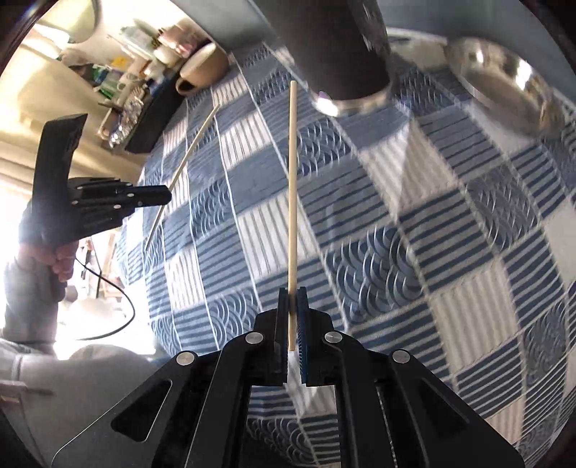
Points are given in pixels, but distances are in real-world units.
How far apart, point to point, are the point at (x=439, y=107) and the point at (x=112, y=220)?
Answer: 35.1 cm.
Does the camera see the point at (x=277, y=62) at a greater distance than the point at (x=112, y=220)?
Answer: Yes.
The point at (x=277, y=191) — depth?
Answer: 23.2 cm.
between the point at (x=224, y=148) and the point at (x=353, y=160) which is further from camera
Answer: The point at (x=224, y=148).
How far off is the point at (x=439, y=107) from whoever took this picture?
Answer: 16.6 cm.
